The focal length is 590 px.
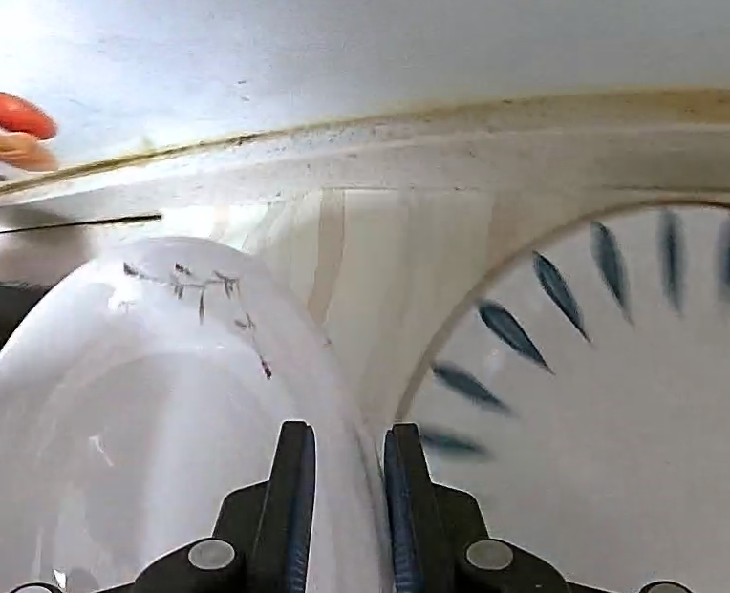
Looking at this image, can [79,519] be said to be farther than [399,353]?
No

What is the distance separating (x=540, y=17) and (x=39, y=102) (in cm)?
26.3

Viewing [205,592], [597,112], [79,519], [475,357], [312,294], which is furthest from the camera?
[312,294]

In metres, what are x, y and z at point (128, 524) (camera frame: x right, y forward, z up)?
(-0.070, 0.157, -0.069)

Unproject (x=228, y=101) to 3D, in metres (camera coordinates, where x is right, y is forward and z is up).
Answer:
(-0.061, 0.251, 0.088)

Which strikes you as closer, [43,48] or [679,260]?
[679,260]

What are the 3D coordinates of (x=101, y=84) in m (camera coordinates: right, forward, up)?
(-0.128, 0.254, 0.103)

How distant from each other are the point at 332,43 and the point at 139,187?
0.188 m

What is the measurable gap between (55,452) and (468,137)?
0.187 meters

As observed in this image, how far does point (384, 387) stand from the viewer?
24.2 centimetres

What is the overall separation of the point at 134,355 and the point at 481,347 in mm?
129

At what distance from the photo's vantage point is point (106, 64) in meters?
0.236

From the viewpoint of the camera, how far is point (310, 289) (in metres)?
0.280

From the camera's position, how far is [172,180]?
1.031ft

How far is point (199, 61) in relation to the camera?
0.739 feet

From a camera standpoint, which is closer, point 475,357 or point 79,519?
point 79,519

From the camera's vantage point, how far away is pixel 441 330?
238 mm

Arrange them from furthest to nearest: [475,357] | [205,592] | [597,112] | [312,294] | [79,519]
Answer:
[312,294], [475,357], [597,112], [79,519], [205,592]

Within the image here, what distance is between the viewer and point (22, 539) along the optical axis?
0.551ft

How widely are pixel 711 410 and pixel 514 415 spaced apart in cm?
7.3

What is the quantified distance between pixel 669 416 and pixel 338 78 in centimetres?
17.5

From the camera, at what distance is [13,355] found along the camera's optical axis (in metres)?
0.167

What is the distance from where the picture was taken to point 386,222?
26.9cm
